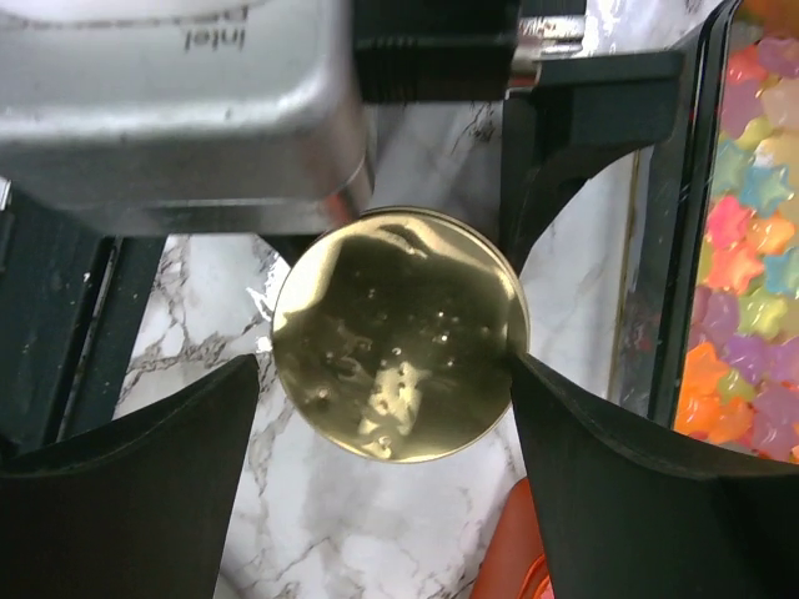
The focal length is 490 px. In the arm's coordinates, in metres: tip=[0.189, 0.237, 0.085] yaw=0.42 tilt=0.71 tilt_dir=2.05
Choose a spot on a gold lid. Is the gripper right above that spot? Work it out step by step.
Gold lid: pixel (401, 312)
Going straight down, the gripper lands at: (384, 361)
Gap right in the image ≈ 0.006 m
Gap up in the image ≈ 0.016 m
Image right, in the arm's axes = (cos(yaw), sin(yaw)) = (cos(0.42), sin(0.42)) = (0.913, 0.408)
Image up, in the arm's axes = (-sin(yaw), cos(yaw)) = (-0.408, 0.913)
Move = gap right × image right + gap up × image up = 0.006 × (0.913, 0.408) + 0.016 × (-0.408, 0.913) = (-0.001, 0.017) m
Target = tip + move = (0.189, 0.237) + (-0.001, 0.017) = (0.188, 0.254) m
Length of the move = √((-0.001)² + 0.017²) = 0.017 m
Lined up (within 0.02 m)? 0.017 < 0.02, so yes
